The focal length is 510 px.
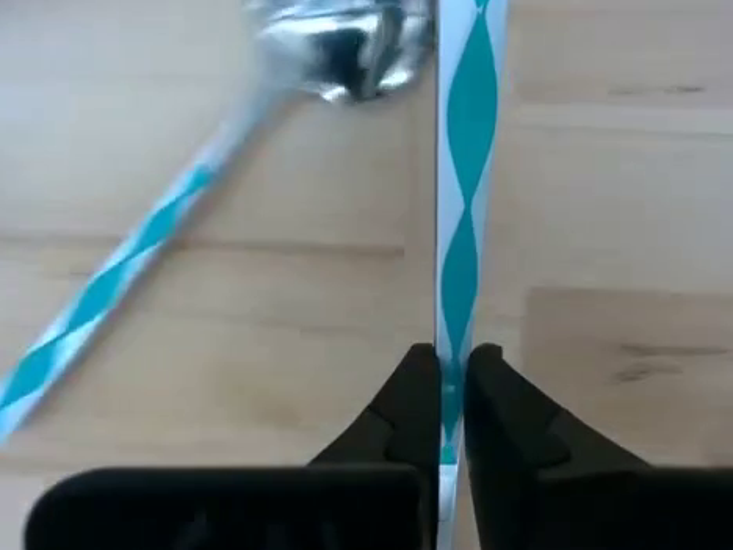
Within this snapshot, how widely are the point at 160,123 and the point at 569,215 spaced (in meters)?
0.100

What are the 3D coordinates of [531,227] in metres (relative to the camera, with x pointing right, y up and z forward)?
(0.040, 0.011, 0.120)

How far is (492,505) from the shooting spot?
0.241 feet

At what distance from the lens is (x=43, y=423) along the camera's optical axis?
15.2 cm

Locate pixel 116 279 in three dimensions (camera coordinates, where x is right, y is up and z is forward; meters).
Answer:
(-0.064, -0.001, 0.135)

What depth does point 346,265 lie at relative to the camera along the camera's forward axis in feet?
0.420

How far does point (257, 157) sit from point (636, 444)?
123 millimetres

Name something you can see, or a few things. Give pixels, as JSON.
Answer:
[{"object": "striped-handle spoon", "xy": [469, 182]}]

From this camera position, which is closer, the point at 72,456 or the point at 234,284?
the point at 234,284

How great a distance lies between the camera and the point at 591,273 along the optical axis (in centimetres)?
12.0

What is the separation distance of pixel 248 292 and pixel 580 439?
0.092 metres

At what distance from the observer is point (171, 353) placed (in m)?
0.140

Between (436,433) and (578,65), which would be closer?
(436,433)

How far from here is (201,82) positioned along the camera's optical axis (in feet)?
0.395

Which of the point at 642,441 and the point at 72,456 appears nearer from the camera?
the point at 642,441

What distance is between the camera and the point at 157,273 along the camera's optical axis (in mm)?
133

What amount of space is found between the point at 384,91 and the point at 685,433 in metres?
0.116

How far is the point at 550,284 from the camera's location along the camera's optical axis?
123 millimetres
